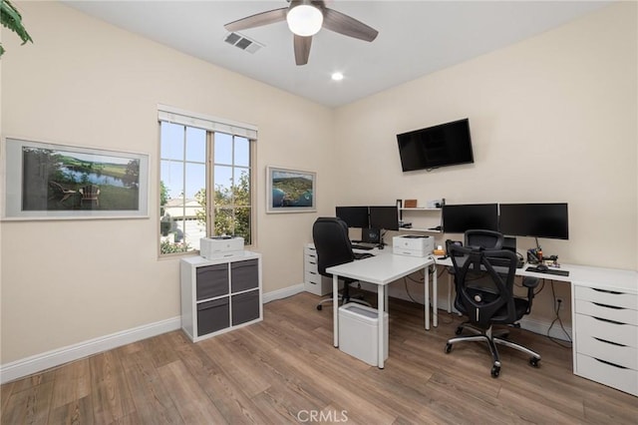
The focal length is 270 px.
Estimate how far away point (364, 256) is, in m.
3.31
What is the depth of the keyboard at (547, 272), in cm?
227.3
